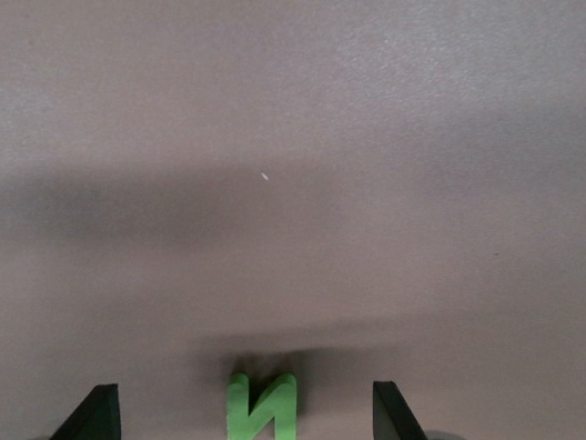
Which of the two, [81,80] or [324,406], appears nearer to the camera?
[81,80]

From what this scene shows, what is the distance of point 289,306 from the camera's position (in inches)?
6.96

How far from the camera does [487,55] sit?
16.1 cm

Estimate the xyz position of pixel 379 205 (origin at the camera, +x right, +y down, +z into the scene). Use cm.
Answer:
(3.4, -0.6, 17.0)

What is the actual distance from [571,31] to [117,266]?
0.633 feet

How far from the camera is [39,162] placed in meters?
0.160

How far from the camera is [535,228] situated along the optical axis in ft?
0.576

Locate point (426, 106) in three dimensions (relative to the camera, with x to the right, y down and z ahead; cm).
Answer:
(5.0, -4.3, 16.4)

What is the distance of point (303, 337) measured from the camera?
7.08 inches

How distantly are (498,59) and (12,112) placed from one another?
18.2 centimetres

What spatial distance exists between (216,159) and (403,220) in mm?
77

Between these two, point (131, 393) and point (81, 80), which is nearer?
point (81, 80)

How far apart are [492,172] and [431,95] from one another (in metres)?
0.039

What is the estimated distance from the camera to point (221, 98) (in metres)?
0.159

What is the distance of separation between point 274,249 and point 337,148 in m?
0.046

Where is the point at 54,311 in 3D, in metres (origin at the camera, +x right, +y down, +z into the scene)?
(-0.099, 0.038, 0.172)

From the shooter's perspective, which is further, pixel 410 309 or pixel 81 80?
pixel 410 309

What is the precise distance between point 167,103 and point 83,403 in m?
0.106

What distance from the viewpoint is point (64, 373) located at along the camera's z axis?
0.178m

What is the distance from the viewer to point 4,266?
16.7cm

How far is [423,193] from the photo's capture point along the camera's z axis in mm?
170
